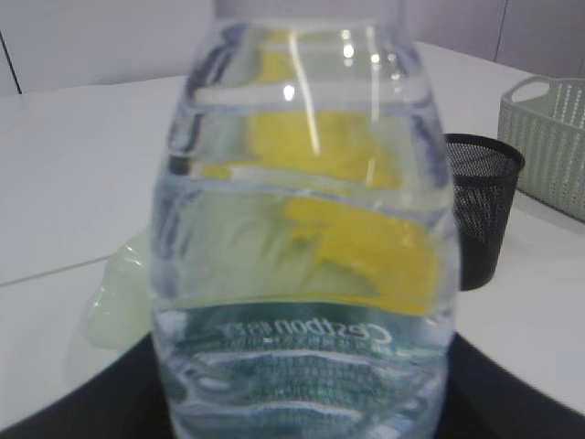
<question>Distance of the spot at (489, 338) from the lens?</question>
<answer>32.5 cm</answer>
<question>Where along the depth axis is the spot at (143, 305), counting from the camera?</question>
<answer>32.4 cm</answer>
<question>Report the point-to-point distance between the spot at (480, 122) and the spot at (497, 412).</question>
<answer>66.9 cm</answer>
